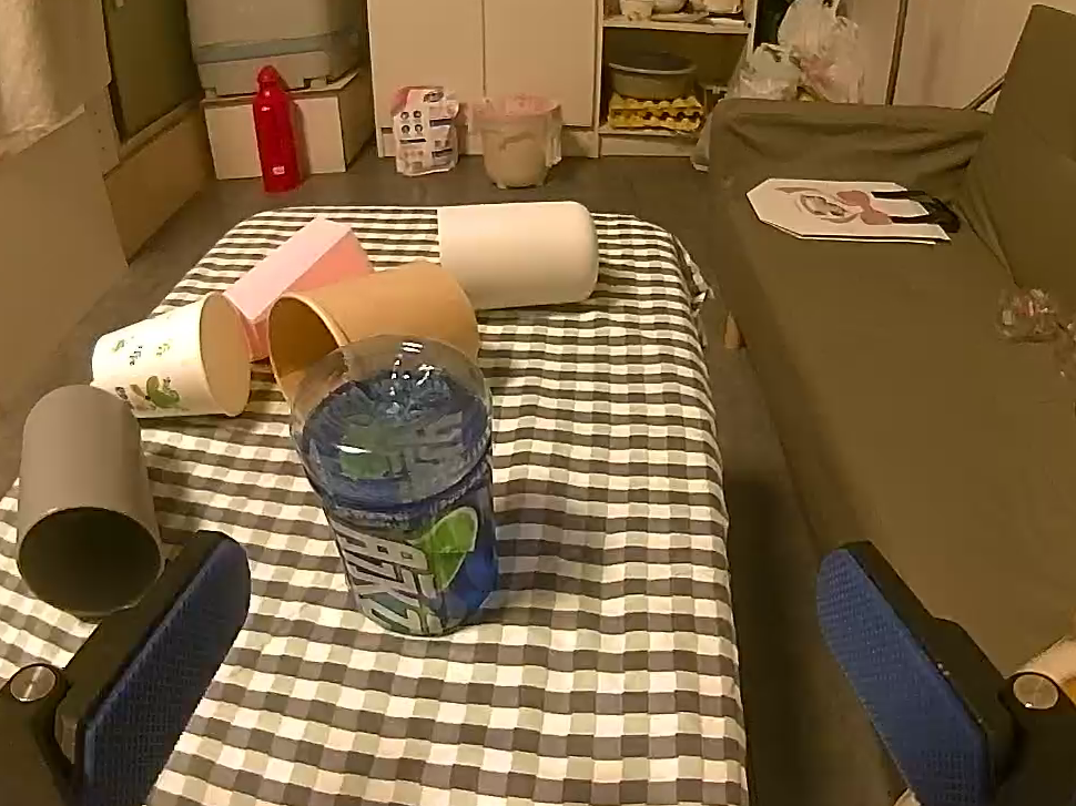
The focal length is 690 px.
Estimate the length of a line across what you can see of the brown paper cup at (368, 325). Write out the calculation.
Actual span ~ 11.6 cm
Opposite edges: (269, 345), (472, 305)
Span in pixels = sqrt((472 - 269)**2 + (345 - 305)**2) = 207 px
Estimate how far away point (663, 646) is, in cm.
25.7
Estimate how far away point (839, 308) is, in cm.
84.9
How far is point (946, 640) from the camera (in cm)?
7.2
